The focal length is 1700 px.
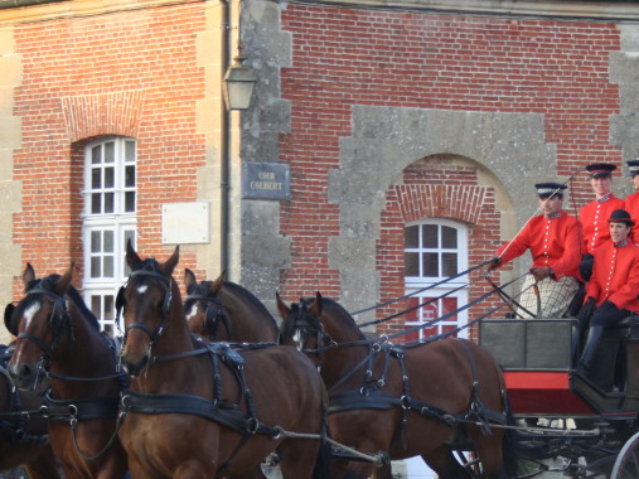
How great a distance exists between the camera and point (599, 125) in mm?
19158

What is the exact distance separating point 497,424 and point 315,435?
7.54ft

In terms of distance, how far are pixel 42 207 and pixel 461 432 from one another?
8.47m

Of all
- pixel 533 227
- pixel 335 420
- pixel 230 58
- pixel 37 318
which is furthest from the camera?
pixel 230 58

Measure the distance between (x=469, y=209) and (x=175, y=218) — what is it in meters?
3.28

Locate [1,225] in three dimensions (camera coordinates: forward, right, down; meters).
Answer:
(19.54, -3.65, -0.17)

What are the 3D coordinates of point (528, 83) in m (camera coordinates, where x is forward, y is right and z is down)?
(18.97, 2.33, -1.73)

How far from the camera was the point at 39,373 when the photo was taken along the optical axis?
9450 mm

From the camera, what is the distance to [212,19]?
1808 centimetres

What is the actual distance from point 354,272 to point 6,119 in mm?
4522

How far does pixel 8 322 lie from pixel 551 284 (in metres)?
4.93

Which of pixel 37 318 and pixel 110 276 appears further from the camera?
pixel 110 276

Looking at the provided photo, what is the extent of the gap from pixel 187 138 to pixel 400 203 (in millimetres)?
2430

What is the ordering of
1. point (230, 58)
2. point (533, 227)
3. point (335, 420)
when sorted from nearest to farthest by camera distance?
1. point (335, 420)
2. point (533, 227)
3. point (230, 58)

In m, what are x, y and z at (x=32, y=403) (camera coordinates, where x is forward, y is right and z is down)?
(10.57, -1.79, 1.03)

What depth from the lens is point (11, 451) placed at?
10.6 meters

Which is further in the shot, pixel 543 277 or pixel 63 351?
pixel 543 277

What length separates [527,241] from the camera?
13335 mm

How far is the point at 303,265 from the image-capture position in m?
18.0

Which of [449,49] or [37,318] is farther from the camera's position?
[449,49]

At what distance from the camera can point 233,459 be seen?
9.71 metres

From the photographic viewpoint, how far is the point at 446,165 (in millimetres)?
18808

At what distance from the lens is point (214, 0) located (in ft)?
59.3
